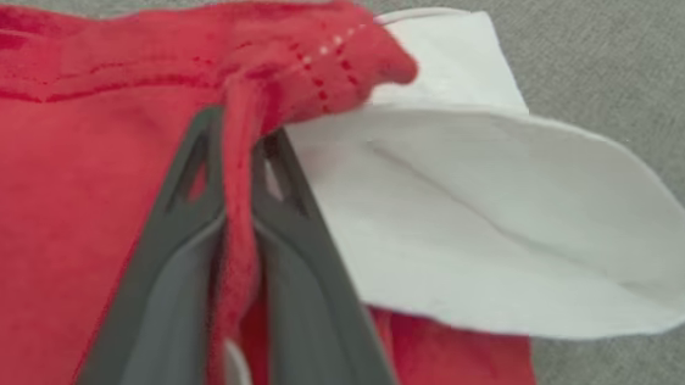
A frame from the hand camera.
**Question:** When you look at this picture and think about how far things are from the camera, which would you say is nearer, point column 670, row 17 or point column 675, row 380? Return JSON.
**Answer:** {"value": "point column 675, row 380"}

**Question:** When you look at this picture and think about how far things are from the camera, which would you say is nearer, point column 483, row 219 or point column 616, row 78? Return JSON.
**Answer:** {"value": "point column 483, row 219"}

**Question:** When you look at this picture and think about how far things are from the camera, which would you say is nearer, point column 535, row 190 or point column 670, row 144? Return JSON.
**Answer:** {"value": "point column 535, row 190"}

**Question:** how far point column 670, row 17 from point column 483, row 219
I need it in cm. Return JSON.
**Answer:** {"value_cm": 20.3}

